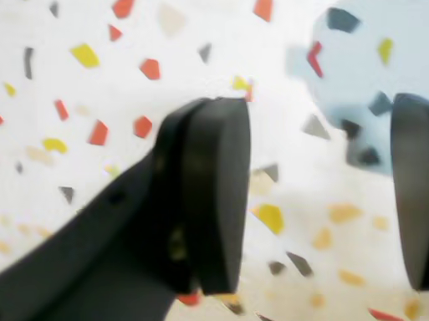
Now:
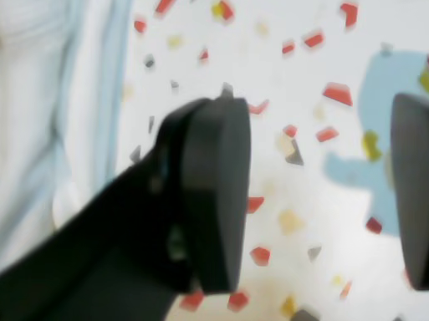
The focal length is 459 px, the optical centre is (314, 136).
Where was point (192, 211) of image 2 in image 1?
on the gripper
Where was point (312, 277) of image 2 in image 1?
[212, 83]
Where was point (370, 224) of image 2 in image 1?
[262, 1]
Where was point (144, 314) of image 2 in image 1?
on the gripper
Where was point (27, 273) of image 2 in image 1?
on the gripper
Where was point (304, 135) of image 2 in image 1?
out of view
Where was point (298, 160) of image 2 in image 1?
out of view
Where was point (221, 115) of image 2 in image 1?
on the gripper
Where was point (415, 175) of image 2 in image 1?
on the gripper
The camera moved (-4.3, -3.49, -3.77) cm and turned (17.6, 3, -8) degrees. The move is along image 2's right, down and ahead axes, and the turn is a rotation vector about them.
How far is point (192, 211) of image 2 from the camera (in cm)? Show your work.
Same point in image 1: it moves with the camera, so can't triangulate
Depth by eye ~ 8.3 cm
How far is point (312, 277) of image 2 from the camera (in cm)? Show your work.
Same point in image 1: (212, 83)
Lens distortion: small
With the camera's turn undone = (212, 83) rotated by (-17.6, -3, 8) degrees = (184, 209)
Disparity in x = 184 - 312 = -128 px
Pixels from centre = 184 - 314 = -130 px
Depth = (focal length * move right - pixels from centre * move ahead) / disparity = (459 * (-4.3) - (-130) * (-3.77)) / (-128) = (-1973.7 - 490.1) / (-128) = -2463.8 / (-128) = 19.2 cm
